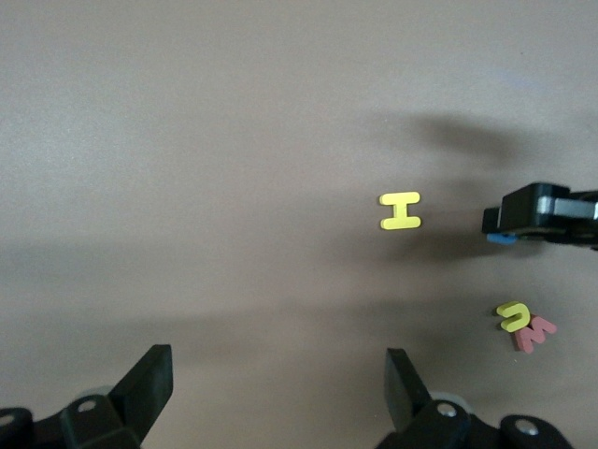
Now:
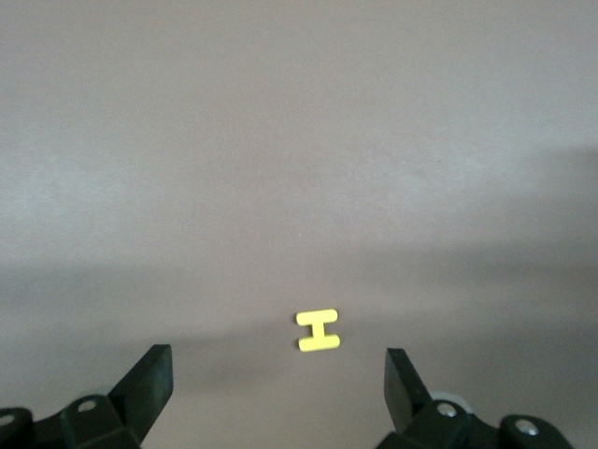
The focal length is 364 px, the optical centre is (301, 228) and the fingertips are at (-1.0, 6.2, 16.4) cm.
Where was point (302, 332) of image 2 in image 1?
[386, 212]
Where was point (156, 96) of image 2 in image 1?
out of view
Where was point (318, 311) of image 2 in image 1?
[401, 193]
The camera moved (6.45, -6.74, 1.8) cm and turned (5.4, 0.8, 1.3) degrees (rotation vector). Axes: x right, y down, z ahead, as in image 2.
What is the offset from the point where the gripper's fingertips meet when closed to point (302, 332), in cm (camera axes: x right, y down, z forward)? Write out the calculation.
In image 1: (386, 212)
Lens distortion: small
With the camera's turn undone = (386, 212) rotated by (-5.4, -0.8, -1.3) degrees = (381, 244)
Disparity in y = 244 - 332 = -88 px
Pixels from centre = 244 - 228 = 16 px
Depth = (focal length * move down - pixels from centre * move ahead) / disparity = (364 * (-6.74) - 16 * 1.8) / (-88) = (-2453.36 - 28.8) / (-88) = -2482.16 / (-88) = 28.2 cm
Right of the camera = (x - centre x) * depth / focal length = (302 - 301) * 28.2 / 364 = 0.1 cm
Down from the camera = (y - centre y) * depth / focal length = (332 - 228) * 28.2 / 364 = 8.1 cm
From the fingertips = (right, down, depth) - fingertips = (0.1, 8.1, 28.2) - (-1.0, 6.2, 16.4) = (1.1, 1.9, 11.8) cm
Is that point where the fingertips would close? no
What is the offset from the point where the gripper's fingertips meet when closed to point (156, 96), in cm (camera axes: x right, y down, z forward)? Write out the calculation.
In image 1: out of view, so can't triangulate
Depth by eye ~ 27.3 cm
Right of the camera ~ -11.0 cm
Down from the camera ~ -10.0 cm
From the fingertips = (right, down, depth) - fingertips = (-11.0, -10.0, 27.3) - (-1.0, 6.2, 16.4) = (-10.0, -16.2, 10.9) cm
Is that point where the fingertips would close? no
